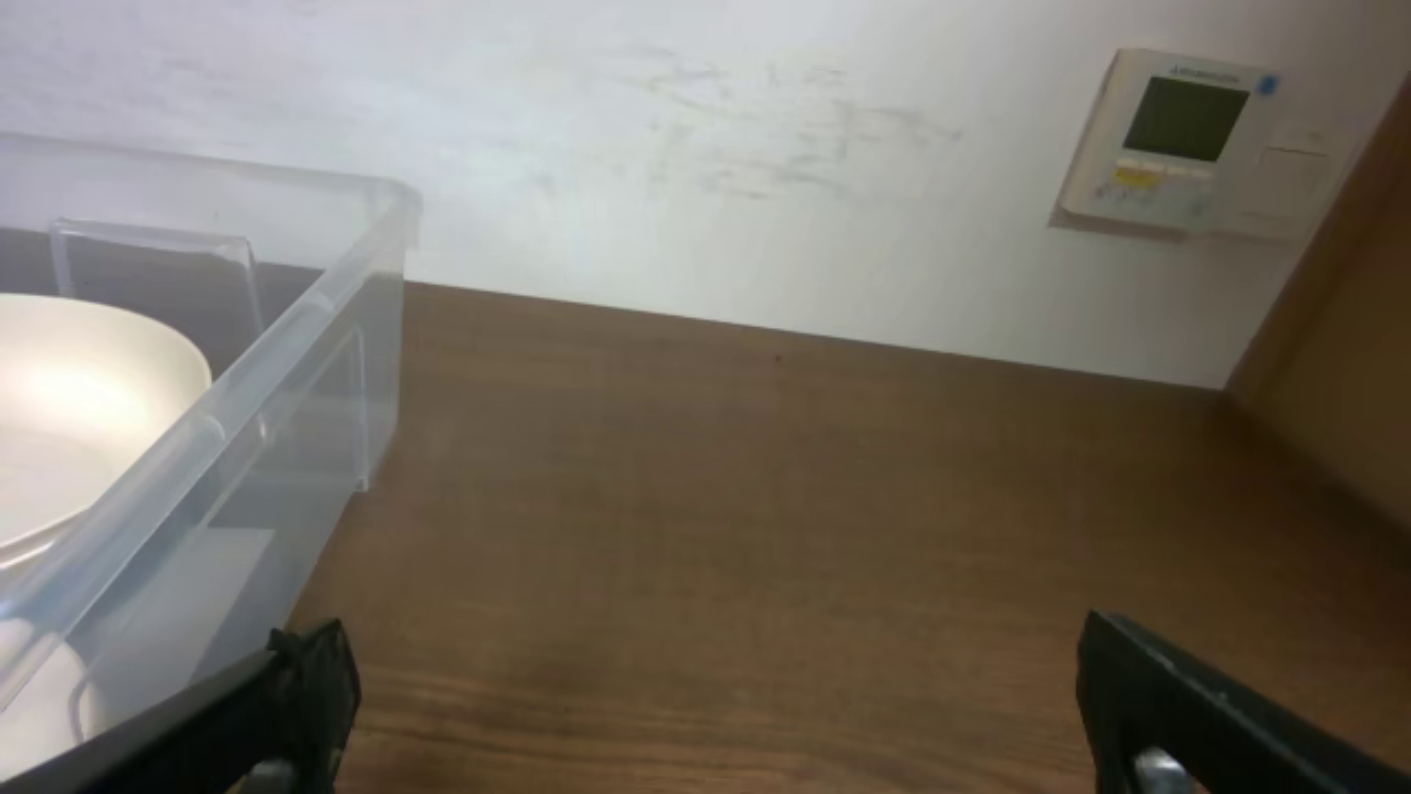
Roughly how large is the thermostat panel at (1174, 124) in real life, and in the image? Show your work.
Real size ≈ 12.4 cm
Edge pixels: (1158, 225), (1185, 57)
Apparent size = √((1185 - 1158)² + (225 - 57)²) = 170 px
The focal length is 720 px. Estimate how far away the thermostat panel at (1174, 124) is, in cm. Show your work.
Depth = focal length × real size / apparent size = 720 × 12.4 / 170 = 52.5 cm
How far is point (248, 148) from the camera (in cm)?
55.0
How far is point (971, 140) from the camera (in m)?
0.551
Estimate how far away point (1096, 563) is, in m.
0.412
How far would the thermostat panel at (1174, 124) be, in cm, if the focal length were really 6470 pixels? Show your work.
Depth = focal length × real size / apparent size = 6470 × 12.4 / 170 = 471.9 cm
